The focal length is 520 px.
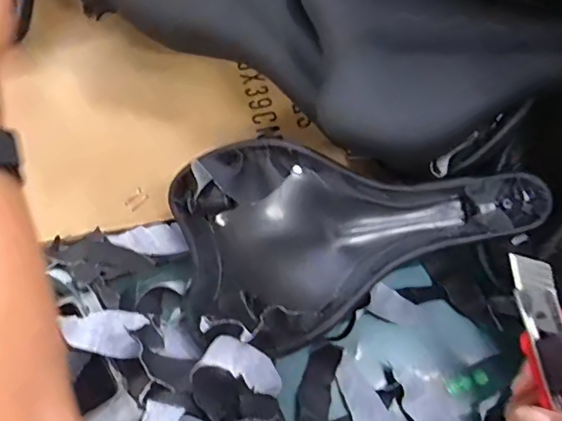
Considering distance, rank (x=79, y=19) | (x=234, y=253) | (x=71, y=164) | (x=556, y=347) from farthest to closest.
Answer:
(x=79, y=19)
(x=71, y=164)
(x=234, y=253)
(x=556, y=347)

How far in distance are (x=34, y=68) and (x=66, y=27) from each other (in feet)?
0.166

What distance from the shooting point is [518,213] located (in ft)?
1.150

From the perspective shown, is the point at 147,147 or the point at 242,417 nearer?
the point at 242,417

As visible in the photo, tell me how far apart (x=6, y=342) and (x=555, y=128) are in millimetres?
374

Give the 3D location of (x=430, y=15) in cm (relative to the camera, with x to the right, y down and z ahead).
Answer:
(9.3, -12.1, 33.1)

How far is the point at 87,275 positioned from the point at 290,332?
14.9 centimetres

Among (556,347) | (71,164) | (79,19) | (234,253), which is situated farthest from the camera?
(79,19)

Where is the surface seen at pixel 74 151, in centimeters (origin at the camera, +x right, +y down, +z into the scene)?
(-16.0, -4.6, 39.6)

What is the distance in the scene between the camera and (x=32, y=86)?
1.294 ft

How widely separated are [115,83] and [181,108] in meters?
0.055

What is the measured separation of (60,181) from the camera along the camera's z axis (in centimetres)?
39.0

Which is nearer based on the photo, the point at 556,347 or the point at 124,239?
the point at 556,347

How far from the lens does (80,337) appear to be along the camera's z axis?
1.083 feet

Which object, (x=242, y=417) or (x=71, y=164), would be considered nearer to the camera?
(x=242, y=417)

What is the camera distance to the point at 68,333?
0.329 m

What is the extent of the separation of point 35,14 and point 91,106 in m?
0.110

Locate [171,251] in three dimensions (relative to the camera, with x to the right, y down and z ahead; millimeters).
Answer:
(-78, 29, 368)

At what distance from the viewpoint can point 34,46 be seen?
411 millimetres

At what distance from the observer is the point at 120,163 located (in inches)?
15.76

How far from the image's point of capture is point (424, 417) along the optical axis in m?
0.357

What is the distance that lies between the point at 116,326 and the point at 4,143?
0.456 ft

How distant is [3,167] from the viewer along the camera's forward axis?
0.266 metres
